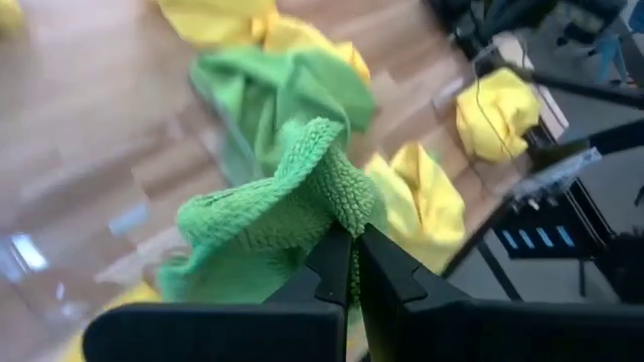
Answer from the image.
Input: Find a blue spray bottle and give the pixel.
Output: Blue spray bottle not found.
Input: What distance separates pixel (410, 284) from the camera?
Output: 6.6 centimetres.
Input: Where in the image can you see a green towel?
Output: (342, 201)
